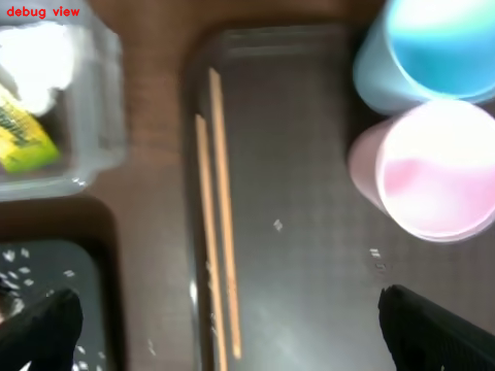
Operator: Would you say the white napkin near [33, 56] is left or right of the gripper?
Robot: left
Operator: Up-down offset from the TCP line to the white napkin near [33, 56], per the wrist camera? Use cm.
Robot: 5.0 up
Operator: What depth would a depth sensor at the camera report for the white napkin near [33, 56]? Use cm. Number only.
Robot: 24.8
